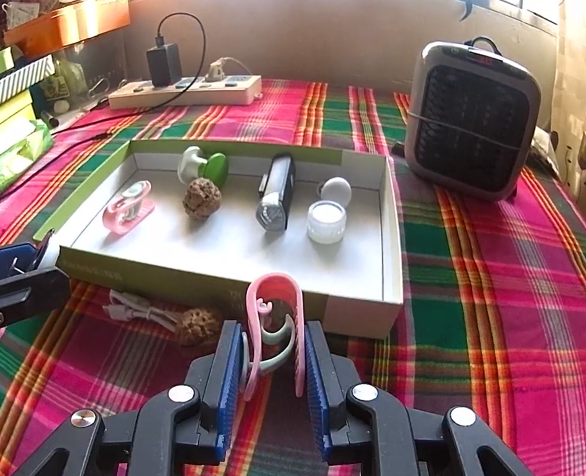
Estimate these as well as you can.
Next: the surface at (x=72, y=407) or the surface at (x=370, y=4), which is closer to the camera?
A: the surface at (x=72, y=407)
B: the surface at (x=370, y=4)
A
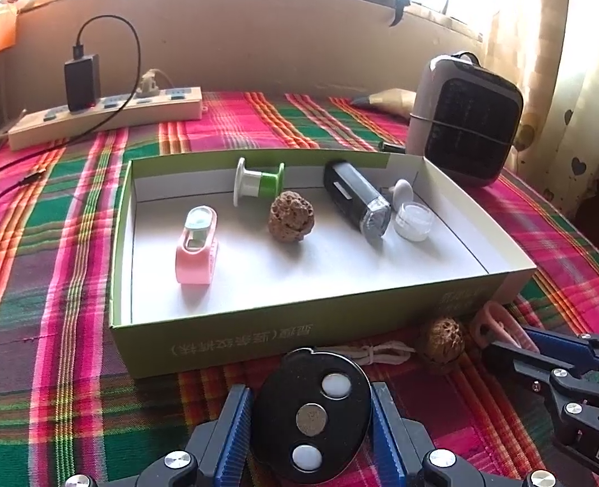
Next: the surface at (x=224, y=73) or the surface at (x=132, y=286), which is closer to the camera?
A: the surface at (x=224, y=73)
B: the surface at (x=132, y=286)
B
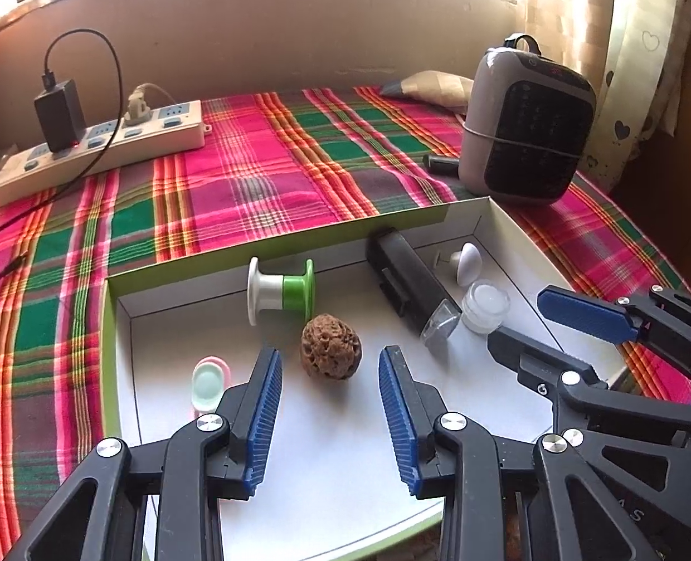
Next: the surface at (x=83, y=170) or the surface at (x=193, y=304), which is closer to the camera?
A: the surface at (x=193, y=304)
B: the surface at (x=83, y=170)
A
